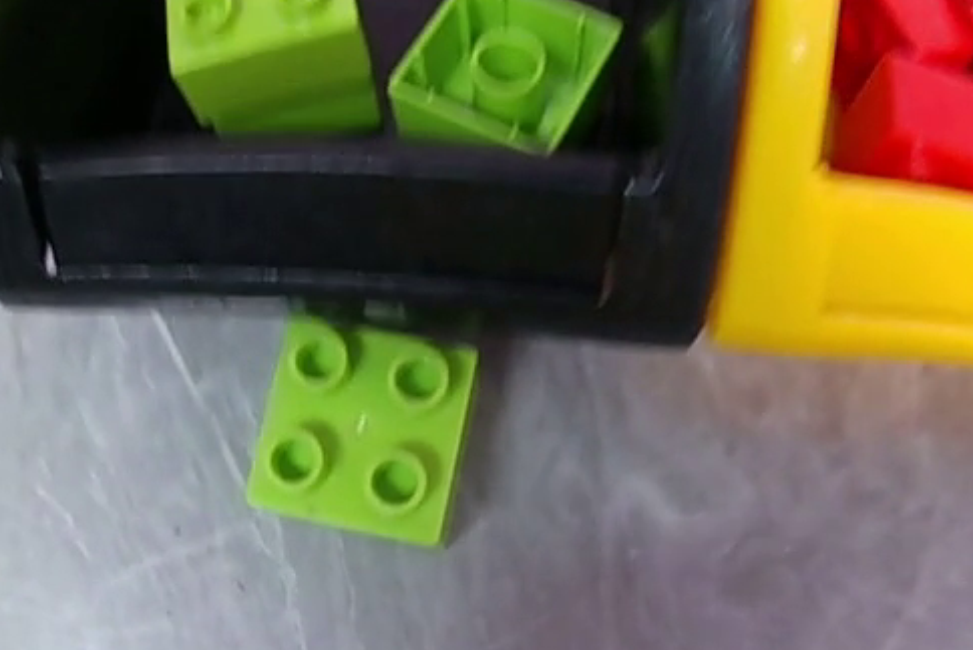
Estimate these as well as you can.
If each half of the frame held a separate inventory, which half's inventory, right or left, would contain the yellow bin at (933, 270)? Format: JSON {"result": "right"}
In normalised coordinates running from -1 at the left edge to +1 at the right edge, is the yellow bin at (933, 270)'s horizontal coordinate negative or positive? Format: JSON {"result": "positive"}
